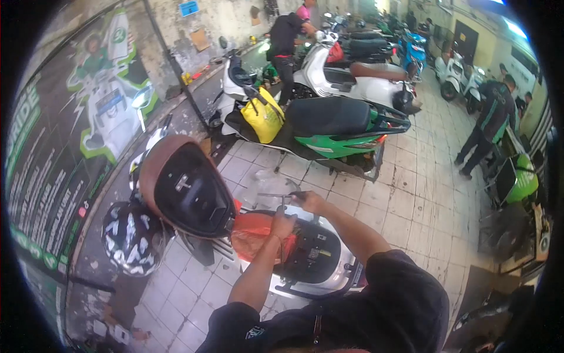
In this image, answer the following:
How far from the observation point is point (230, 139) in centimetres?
244.6

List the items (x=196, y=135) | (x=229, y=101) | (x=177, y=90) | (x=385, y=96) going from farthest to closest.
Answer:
(x=196, y=135), (x=177, y=90), (x=385, y=96), (x=229, y=101)

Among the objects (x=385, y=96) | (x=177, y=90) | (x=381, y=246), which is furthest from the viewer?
(x=177, y=90)

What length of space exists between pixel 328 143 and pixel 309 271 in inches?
35.75

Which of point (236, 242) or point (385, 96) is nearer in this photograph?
point (236, 242)

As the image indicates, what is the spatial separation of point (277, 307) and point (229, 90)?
1.768 meters

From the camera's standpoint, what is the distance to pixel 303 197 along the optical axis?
0.641 meters

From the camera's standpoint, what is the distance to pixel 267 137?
1685 millimetres

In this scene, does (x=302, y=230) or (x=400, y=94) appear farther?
(x=400, y=94)

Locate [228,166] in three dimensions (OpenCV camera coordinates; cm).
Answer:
(-62.7, -8.9, 205.1)

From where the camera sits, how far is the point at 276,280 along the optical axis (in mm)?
656

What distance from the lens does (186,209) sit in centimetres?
68.1

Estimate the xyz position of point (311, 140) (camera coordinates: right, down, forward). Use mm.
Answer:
(222, -265, 1399)

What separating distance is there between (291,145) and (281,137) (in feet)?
0.535

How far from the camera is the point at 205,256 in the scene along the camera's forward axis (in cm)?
103.0

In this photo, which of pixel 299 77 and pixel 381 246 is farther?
pixel 299 77

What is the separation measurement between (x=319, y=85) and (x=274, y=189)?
1358mm

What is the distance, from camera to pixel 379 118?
106.3cm

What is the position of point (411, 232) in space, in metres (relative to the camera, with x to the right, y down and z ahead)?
(1.222, 0.546, 1.334)

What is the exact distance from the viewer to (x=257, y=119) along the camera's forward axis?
4.831 feet

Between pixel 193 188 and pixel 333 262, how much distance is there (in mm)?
660

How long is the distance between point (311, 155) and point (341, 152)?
0.890 ft

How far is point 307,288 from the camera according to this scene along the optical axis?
0.639 m
